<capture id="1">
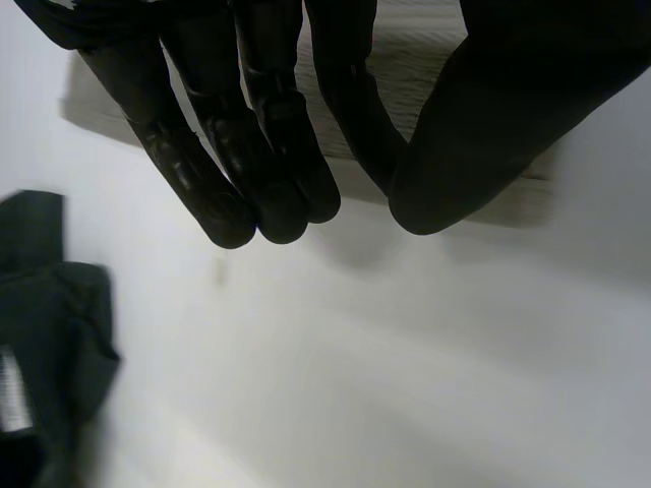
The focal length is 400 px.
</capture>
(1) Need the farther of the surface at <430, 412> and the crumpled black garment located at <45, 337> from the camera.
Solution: crumpled black garment located at <45, 337>
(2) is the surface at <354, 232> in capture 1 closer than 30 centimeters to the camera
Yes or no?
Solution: yes
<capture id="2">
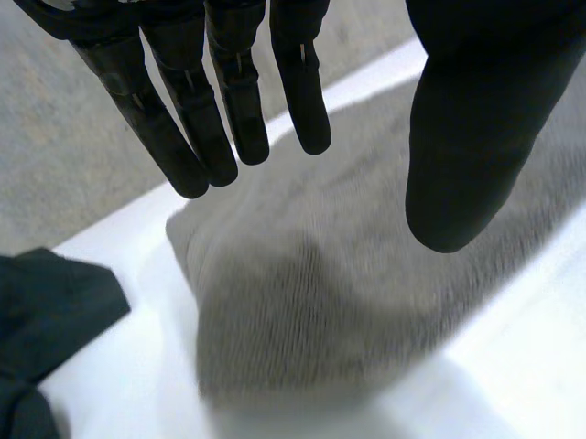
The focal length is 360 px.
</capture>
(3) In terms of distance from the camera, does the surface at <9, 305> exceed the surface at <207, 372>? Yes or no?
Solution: yes
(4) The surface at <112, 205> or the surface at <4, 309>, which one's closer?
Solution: surface at <4, 309>
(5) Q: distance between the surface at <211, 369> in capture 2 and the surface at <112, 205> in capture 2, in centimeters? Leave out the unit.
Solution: 46.0
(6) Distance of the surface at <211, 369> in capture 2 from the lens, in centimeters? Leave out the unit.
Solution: 19.6
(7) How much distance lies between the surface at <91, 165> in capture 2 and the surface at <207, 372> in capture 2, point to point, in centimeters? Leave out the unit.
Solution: 46.3
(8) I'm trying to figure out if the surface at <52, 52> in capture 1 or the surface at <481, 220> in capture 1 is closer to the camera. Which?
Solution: surface at <481, 220> in capture 1
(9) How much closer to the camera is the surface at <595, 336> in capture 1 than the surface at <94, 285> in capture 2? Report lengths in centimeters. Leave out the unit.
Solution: 16.4
